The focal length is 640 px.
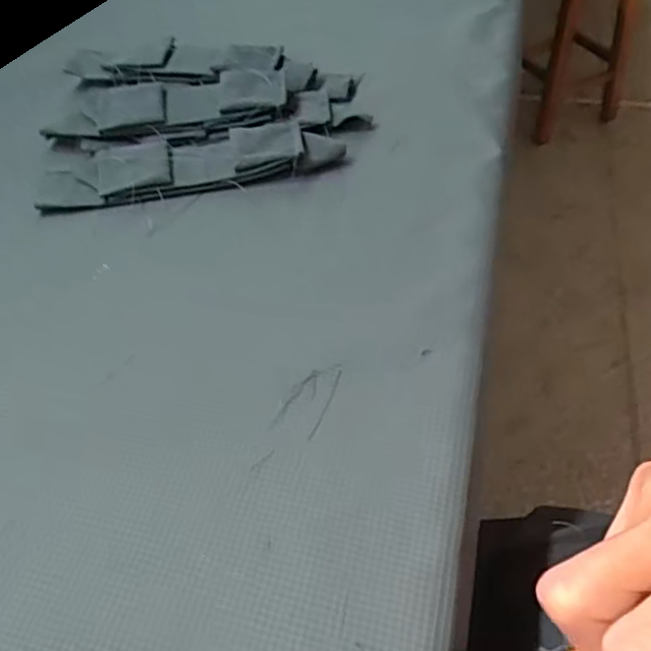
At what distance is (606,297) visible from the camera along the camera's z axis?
141.4cm

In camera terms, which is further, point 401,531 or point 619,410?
point 619,410

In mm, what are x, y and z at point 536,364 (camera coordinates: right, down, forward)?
(436, 80, 1317)

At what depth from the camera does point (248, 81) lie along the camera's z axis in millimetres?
538

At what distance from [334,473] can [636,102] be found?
6.442 feet

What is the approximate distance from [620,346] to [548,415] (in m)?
0.242

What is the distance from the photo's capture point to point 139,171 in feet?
1.575

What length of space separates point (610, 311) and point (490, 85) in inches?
31.00

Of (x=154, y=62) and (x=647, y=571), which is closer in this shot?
(x=647, y=571)

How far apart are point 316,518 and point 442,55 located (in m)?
0.600

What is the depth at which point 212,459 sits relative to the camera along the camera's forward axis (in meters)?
0.328

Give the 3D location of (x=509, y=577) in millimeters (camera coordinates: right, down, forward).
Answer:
(109, 149, 376)

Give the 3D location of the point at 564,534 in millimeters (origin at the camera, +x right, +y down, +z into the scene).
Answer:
(141, 123, 375)

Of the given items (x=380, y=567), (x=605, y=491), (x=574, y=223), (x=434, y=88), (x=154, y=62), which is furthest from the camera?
(x=574, y=223)

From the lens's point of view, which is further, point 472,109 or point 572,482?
point 572,482

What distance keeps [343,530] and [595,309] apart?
125.5cm

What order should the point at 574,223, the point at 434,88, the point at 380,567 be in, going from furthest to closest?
the point at 574,223, the point at 434,88, the point at 380,567

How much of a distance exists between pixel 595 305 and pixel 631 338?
0.336ft

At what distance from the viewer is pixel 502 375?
1.300 metres

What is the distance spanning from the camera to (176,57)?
591 millimetres

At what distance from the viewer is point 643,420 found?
4.056ft

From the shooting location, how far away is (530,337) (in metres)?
1.351

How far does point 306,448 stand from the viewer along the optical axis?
12.45 inches
